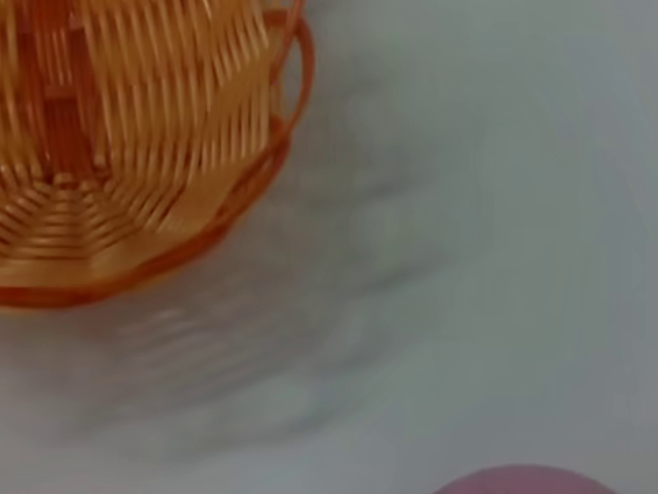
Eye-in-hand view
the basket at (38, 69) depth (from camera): 257 mm
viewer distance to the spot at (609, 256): 254 mm
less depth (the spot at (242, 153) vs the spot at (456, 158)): the spot at (242, 153)
